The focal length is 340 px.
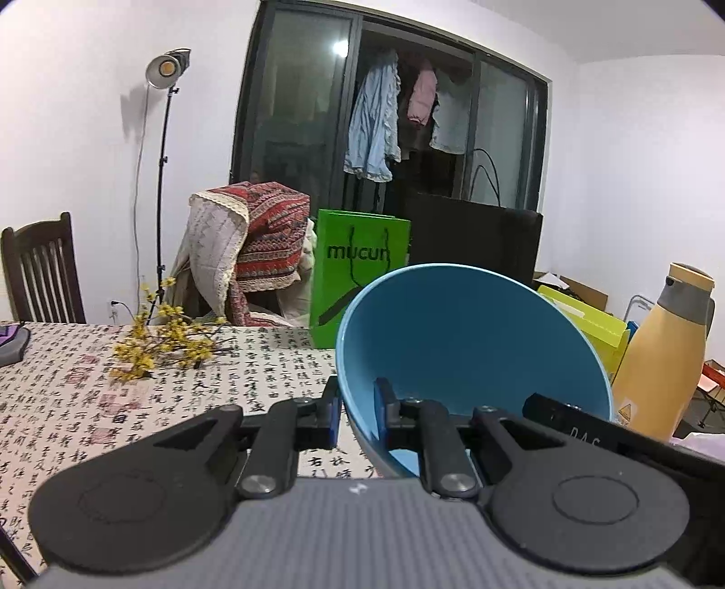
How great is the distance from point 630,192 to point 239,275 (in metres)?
2.71

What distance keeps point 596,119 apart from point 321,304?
295.7cm

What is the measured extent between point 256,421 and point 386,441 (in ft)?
0.14

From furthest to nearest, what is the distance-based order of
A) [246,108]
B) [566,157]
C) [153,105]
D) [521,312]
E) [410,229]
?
[566,157]
[246,108]
[153,105]
[410,229]
[521,312]

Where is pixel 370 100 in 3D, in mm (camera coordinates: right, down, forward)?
(87, -1657, 2445)

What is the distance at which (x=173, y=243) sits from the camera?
5.516ft

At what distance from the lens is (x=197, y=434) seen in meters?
0.08

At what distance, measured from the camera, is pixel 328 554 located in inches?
1.68

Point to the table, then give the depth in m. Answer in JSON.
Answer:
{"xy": [254, 385], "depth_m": 0.533}

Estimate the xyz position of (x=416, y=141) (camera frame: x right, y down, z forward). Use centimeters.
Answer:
(50.9, -143.5, 277.9)

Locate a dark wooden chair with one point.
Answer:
(41, 272)

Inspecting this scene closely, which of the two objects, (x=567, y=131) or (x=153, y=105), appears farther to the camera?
(x=567, y=131)

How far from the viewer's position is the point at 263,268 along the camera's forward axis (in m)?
1.15

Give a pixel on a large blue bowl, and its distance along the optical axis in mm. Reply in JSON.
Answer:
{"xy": [471, 345], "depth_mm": 218}

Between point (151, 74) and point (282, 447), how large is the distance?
1.83m

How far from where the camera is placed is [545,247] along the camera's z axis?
2641mm

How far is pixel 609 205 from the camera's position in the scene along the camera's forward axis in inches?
82.43

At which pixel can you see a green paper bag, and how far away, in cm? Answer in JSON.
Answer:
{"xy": [358, 277], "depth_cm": 66.6}

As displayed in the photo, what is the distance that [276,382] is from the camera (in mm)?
556

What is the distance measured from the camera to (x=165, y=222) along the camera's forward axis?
161.7cm

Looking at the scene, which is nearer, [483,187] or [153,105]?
[153,105]
